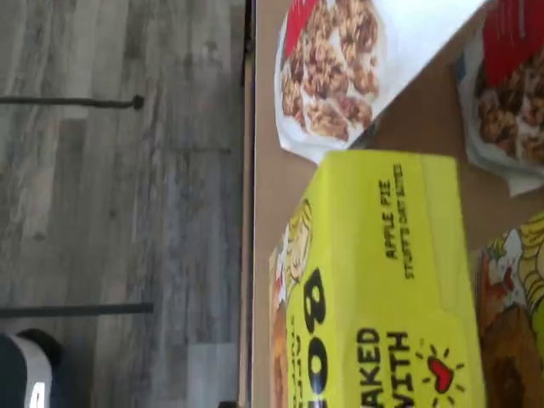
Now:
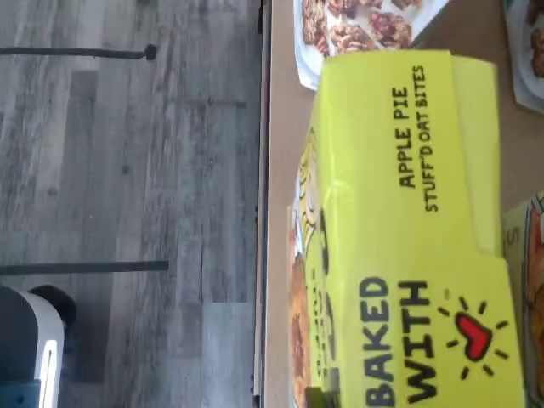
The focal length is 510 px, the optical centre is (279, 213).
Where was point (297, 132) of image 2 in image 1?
[279, 189]
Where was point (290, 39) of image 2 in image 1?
[272, 112]
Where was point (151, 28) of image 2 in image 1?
[139, 80]
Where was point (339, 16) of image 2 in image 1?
[313, 96]
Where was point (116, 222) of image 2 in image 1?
[102, 265]
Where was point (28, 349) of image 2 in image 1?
[18, 393]
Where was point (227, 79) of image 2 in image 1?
[211, 127]
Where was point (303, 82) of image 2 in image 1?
[283, 146]
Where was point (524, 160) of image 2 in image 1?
[476, 212]
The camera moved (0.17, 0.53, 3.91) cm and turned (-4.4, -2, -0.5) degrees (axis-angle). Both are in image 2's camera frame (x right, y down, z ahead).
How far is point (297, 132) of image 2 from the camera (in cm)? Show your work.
In image 1: (279, 189)
Lens distortion: small
Without the rotation = (279, 189) rotated by (4.4, 2, 0.5) degrees = (297, 150)
Shift in y = 150 - 132 = 18 px
Pixels from centre = 150 - 213 = -63 px
Depth = (focal length * move down - pixels from centre * move ahead) / shift = (510 * 0.53 - (-63) * 3.91) / 18 = (270.3 - (-246.33)) / 18 = 516.63 / 18 = 28.7 cm
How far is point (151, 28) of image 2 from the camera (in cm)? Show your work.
In image 1: (139, 80)
Lens distortion: small
Without the rotation = (139, 80) rotated by (4.4, 2, 0.5) degrees = (156, 37)
Shift in y = 37 - 28 = 9 px, too small to triangulate
Estimated depth ~ 112.8 cm
